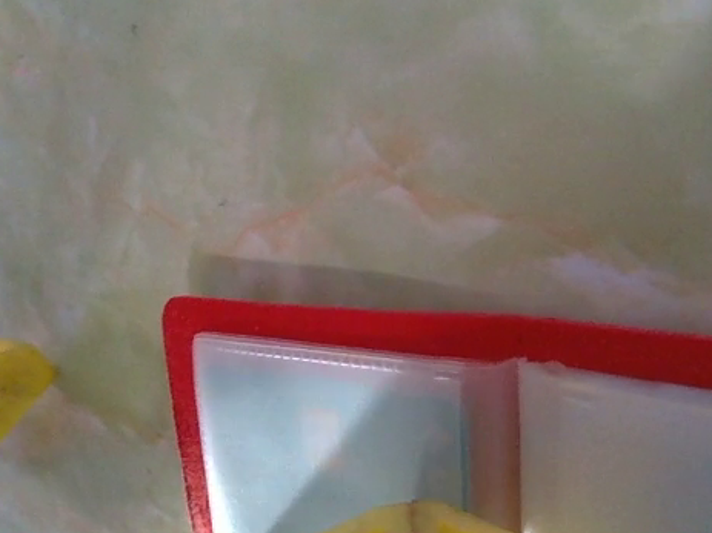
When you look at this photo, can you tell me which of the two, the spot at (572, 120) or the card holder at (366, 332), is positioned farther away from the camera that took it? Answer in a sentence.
Of the spot at (572, 120) and the card holder at (366, 332), the more remote from the camera is the card holder at (366, 332).
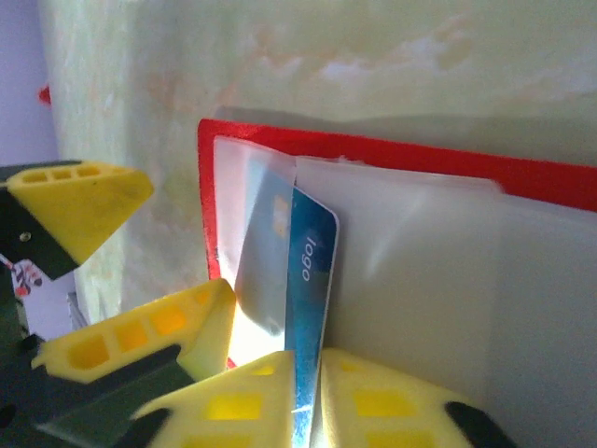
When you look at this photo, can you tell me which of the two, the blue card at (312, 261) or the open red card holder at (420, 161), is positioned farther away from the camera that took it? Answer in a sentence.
Of the blue card at (312, 261) and the open red card holder at (420, 161), the more remote from the camera is the blue card.
